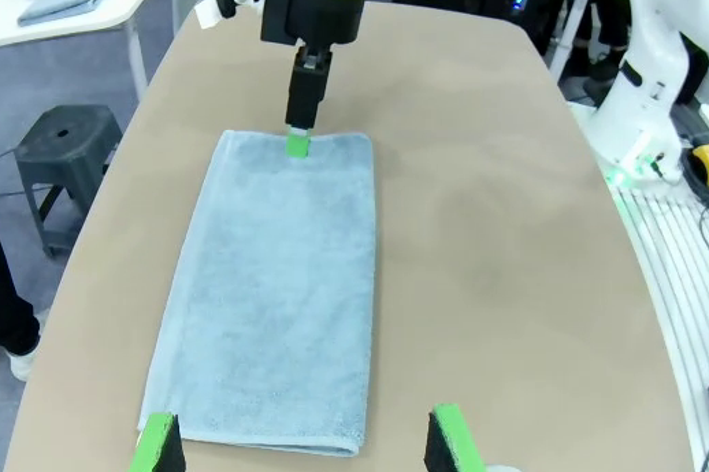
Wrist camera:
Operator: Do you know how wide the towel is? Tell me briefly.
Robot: Around 6.9 inches across.
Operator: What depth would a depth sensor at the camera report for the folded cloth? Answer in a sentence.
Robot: It's about 29.6 inches away.
